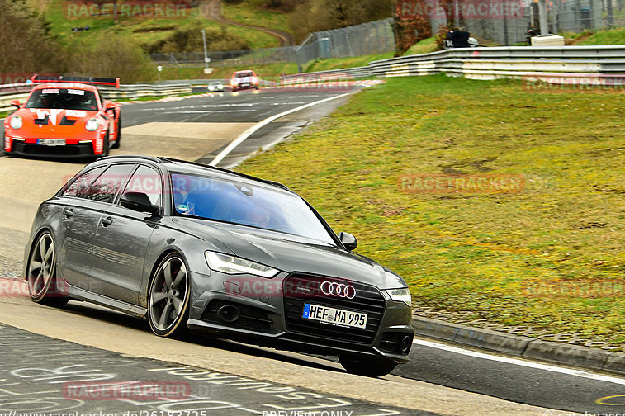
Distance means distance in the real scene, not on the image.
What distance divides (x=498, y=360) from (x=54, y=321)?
3.94 m

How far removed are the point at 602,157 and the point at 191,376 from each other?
545 inches

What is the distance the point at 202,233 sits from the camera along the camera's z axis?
6.86 m

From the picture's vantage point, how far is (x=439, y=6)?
49528 mm

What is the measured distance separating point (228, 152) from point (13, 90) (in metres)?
17.6

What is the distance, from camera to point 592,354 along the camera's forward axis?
7.92m

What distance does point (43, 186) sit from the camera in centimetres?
1642

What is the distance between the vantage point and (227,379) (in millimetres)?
5111

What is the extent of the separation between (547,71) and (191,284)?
21853 millimetres

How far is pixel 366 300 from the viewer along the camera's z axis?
22.4 feet

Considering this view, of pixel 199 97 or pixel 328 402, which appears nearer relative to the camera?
pixel 328 402

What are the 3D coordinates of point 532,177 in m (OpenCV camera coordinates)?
(4.11, -0.58, 16.40)

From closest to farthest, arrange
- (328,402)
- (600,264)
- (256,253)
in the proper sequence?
1. (328,402)
2. (256,253)
3. (600,264)

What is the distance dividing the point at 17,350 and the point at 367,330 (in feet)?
8.64

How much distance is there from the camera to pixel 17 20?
2225 inches

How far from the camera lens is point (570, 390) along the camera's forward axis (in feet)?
22.8

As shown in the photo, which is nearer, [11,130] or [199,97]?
[11,130]

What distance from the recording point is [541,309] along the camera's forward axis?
9.50 m

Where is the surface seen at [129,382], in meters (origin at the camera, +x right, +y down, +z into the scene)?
(-1.01, 0.96, 4.83)

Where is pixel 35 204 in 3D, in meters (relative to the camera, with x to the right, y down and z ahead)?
(-4.78, -0.06, 15.10)

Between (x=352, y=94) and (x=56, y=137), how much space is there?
16.4 meters

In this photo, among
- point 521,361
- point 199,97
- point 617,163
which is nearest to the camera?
point 521,361

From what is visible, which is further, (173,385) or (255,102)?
(255,102)
